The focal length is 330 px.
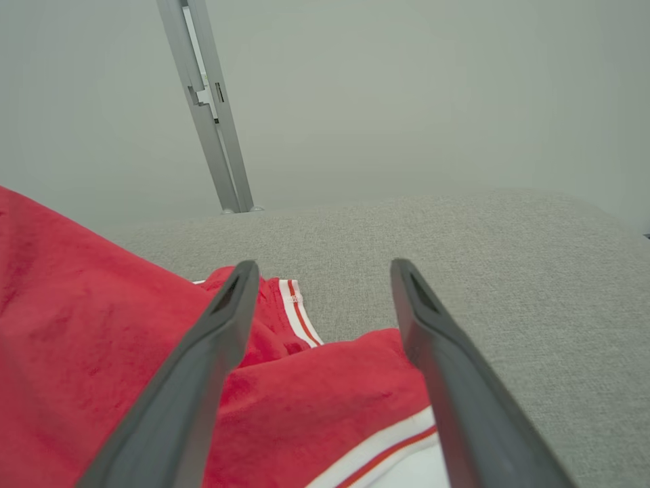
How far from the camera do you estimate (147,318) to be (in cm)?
20.0

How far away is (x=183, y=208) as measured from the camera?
2.486ft

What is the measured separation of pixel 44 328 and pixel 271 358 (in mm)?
133

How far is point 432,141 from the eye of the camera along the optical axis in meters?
0.666

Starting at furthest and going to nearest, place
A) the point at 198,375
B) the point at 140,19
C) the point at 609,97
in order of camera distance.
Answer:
the point at 609,97
the point at 140,19
the point at 198,375

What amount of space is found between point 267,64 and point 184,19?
161 mm

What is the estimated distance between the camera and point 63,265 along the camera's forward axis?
0.213 metres

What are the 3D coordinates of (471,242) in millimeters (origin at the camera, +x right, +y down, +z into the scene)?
(141, -1, 326)

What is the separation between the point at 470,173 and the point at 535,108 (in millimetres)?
160

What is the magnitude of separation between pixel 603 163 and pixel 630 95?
0.428 ft

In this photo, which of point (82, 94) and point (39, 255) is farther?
point (82, 94)

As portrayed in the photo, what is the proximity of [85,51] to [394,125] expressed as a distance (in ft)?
1.949

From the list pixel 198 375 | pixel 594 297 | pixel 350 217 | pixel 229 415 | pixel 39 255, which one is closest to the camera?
pixel 198 375

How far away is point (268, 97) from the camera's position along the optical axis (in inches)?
24.77

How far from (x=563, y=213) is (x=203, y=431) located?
42.0cm

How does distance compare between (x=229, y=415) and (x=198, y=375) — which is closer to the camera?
(x=198, y=375)

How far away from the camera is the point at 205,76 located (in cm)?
61.3

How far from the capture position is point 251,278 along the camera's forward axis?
98 millimetres

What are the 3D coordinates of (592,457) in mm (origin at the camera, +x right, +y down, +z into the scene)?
(133, 106, 165)

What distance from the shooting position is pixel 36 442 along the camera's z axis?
159 millimetres

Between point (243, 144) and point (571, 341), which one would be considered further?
point (243, 144)

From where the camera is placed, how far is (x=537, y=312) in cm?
24.6

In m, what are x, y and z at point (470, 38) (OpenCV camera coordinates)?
(0.250, -0.352, 0.572)
